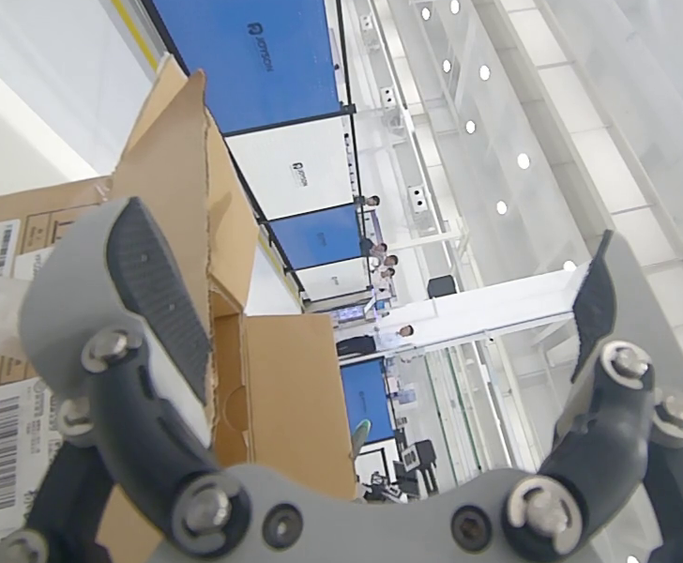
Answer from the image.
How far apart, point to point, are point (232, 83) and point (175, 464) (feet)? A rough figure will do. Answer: They're about 11 feet apart.
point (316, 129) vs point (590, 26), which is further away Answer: Point (590, 26) is farther.
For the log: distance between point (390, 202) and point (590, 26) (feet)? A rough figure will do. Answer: I get 12 feet.
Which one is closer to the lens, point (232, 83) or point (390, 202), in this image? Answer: Should be point (232, 83).
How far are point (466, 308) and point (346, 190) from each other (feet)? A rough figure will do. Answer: About 8 feet apart.
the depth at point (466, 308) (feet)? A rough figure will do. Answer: Roughly 19 feet.
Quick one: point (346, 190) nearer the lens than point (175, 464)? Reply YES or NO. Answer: NO
